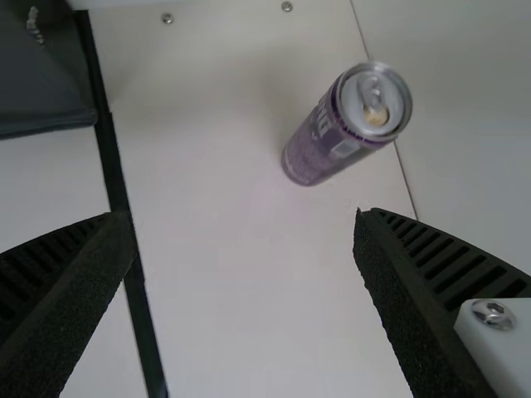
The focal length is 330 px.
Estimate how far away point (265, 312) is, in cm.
32.5
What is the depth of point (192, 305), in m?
0.314
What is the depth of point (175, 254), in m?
0.319
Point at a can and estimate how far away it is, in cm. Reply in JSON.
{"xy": [319, 149], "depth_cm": 25.3}
